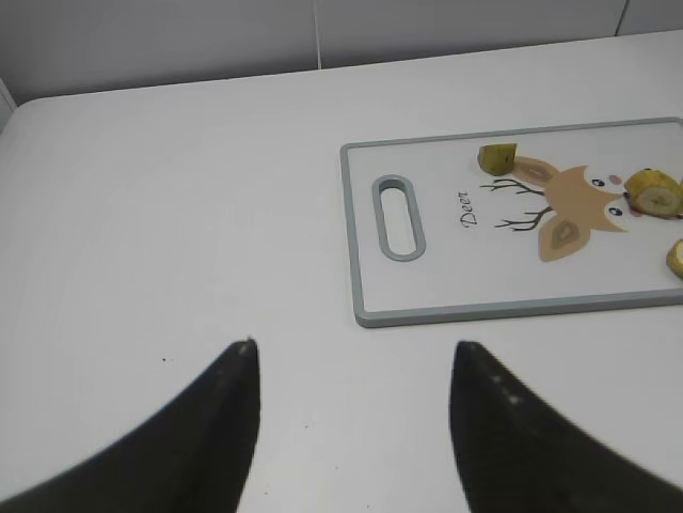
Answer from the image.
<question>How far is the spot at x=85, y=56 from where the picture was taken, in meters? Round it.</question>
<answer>approx. 0.67m</answer>
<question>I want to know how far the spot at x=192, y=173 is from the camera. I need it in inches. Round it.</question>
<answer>approx. 22in</answer>
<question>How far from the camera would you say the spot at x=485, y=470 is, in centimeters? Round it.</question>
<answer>approx. 9cm</answer>
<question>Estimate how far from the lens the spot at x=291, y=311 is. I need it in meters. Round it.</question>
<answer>approx. 0.43m</answer>
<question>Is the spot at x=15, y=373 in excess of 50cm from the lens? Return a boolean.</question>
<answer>false</answer>
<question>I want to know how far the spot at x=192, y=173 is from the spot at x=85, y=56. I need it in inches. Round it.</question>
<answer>approx. 10in</answer>
